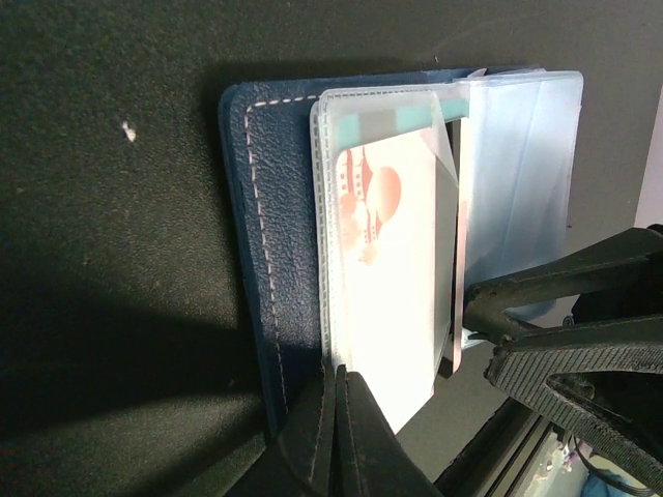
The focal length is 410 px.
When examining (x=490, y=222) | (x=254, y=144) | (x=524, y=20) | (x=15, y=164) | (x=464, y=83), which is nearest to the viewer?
(x=15, y=164)

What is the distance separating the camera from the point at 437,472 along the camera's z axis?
17.5cm

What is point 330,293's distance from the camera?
87mm

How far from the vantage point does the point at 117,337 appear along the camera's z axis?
2.45 inches

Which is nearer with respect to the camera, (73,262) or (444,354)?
(73,262)

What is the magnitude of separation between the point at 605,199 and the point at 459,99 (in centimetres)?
33.8

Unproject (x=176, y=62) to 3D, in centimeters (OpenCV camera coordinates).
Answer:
(-2.4, -2.9, 6.2)

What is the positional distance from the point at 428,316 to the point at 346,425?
5.7 cm

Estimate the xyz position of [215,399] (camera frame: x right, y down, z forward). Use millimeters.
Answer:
(-23, 29, 79)

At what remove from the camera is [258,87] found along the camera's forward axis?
0.068 metres

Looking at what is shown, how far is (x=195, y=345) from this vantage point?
7.3 cm

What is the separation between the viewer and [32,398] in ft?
0.181

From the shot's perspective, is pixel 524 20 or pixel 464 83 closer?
pixel 464 83

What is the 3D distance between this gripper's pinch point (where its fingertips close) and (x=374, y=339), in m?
0.016

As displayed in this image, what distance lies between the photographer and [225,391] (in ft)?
0.262

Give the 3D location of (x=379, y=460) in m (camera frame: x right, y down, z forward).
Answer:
(0.006, 0.029, 0.055)

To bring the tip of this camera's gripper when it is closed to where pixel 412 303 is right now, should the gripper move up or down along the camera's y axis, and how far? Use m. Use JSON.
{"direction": "up", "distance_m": 0.019}

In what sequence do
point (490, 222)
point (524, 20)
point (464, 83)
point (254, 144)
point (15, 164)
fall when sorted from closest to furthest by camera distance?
point (15, 164)
point (254, 144)
point (464, 83)
point (490, 222)
point (524, 20)

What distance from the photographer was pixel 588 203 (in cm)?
31.4

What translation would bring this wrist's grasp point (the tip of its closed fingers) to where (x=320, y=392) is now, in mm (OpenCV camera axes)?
(-3, -6, -18)

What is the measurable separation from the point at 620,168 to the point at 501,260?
0.342 m

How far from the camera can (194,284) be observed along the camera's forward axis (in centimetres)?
7.1

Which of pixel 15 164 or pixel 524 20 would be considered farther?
pixel 524 20

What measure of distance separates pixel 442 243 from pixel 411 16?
0.060 metres

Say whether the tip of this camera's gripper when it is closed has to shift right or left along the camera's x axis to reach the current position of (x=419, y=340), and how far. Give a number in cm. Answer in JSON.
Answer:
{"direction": "right", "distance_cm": 2.4}

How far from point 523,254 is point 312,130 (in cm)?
11.5
